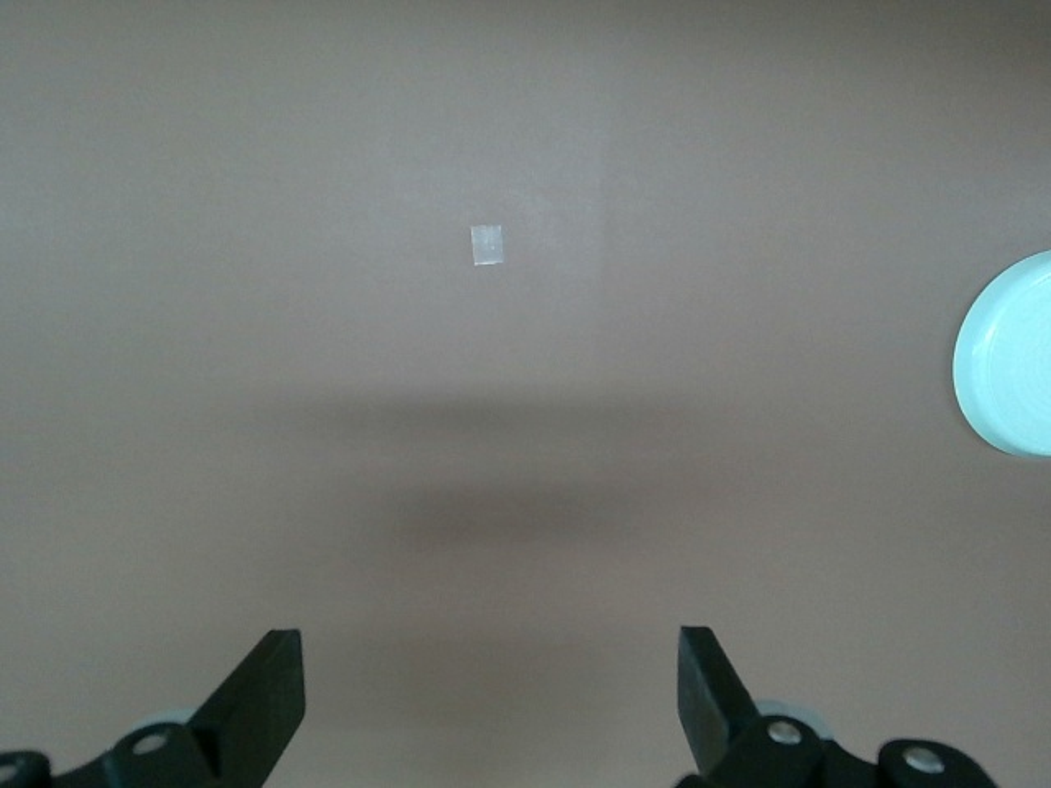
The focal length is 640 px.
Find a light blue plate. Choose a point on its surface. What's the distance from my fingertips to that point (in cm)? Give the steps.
Where the fingertips would meet: at (490, 641), depth ≈ 16.4 cm
Light blue plate: at (1010, 355), depth ≈ 52.4 cm
Forward = object depth - fingertip depth = 52.4 - 16.4 = 36.0 cm
Right of the fingertips ≈ 40.9 cm
Down from the fingertips ≈ -10.0 cm
Total distance = √(forward² + right² + down²) = √(36.0² + 40.9² + (-10.0)²) = 55.4 cm
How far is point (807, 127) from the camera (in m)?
0.50
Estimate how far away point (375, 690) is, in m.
0.57
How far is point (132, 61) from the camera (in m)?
0.47
